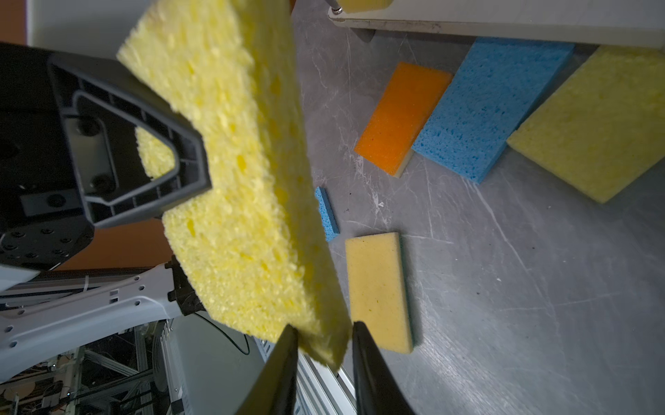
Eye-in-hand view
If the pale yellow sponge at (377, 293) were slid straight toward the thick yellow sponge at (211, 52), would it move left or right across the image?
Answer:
Left.
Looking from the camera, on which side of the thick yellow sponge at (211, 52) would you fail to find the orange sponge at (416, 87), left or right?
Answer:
Left.
